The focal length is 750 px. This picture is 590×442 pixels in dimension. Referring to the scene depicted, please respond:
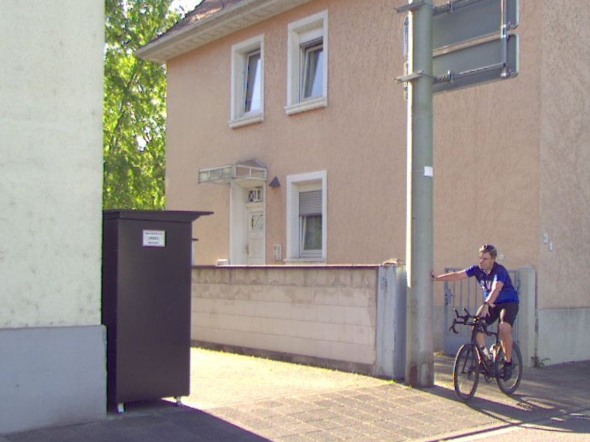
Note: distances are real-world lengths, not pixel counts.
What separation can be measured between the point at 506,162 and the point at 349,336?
14.3 feet

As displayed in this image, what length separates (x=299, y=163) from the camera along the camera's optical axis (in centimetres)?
1676

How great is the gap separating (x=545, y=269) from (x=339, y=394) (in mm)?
5250

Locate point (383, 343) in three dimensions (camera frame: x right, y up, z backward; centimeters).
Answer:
(118, -157, -995)

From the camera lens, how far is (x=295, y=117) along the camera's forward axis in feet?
55.6

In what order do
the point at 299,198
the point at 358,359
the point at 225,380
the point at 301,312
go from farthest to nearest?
the point at 299,198 → the point at 301,312 → the point at 358,359 → the point at 225,380

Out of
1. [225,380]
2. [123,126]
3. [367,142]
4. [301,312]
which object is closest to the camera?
[225,380]

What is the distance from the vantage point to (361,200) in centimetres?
1527

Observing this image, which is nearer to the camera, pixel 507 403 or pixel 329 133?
pixel 507 403

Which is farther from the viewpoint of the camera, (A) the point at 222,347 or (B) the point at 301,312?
(A) the point at 222,347

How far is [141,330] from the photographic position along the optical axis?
743cm

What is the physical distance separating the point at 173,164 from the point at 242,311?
9.28 meters

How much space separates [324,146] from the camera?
16.2 meters

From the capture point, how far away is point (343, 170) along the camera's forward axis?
15.7 meters

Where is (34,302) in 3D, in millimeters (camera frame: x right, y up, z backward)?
(-2353, -717, -6764)

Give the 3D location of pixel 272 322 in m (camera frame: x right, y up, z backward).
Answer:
(-0.36, -1.55, -11.82)

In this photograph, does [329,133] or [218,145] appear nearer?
[329,133]

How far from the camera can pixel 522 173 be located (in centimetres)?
1251

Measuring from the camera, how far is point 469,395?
8904mm

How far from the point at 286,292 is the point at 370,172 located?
433 cm

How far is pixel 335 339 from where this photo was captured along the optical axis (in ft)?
35.1

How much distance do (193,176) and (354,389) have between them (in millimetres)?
12135

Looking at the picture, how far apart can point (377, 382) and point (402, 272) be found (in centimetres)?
146
